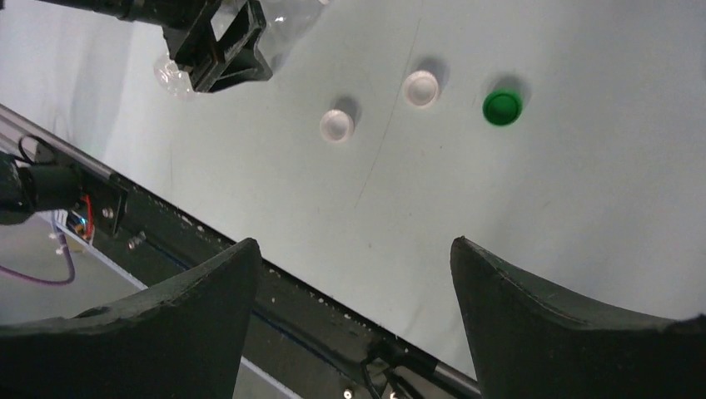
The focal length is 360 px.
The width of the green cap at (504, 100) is 2.9 cm.
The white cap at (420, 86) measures 3.0 cm across.
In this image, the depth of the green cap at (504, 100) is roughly 29.2 cm.
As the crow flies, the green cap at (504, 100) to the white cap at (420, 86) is 7.1 cm.
